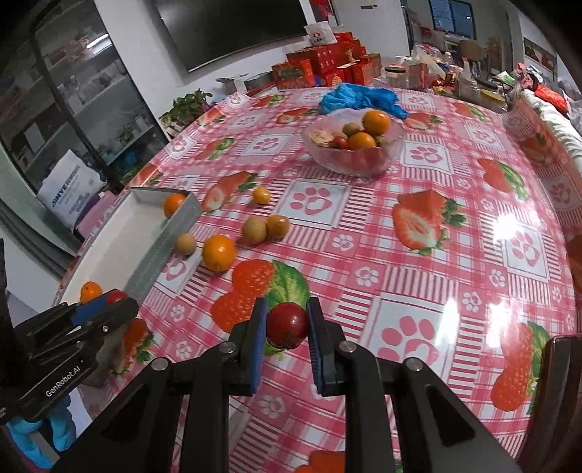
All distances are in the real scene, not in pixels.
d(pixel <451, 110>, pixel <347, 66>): 231.2 cm
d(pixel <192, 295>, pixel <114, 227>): 27.8 cm
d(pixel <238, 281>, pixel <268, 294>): 3.6 cm
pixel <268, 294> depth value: 19.2 cm
